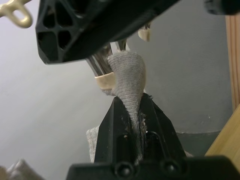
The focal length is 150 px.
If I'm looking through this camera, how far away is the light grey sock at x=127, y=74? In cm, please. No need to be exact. around 9 cm
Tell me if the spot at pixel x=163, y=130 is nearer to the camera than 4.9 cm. no
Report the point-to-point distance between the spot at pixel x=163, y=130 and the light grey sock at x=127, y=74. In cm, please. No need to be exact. around 4 cm
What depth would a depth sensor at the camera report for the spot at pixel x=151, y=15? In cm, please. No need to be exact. around 5 cm
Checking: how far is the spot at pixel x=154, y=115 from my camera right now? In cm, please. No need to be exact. around 7 cm
